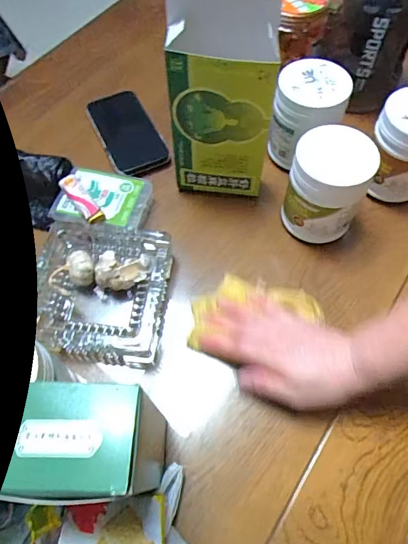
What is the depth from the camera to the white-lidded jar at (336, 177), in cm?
48.3
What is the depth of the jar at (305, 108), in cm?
53.9
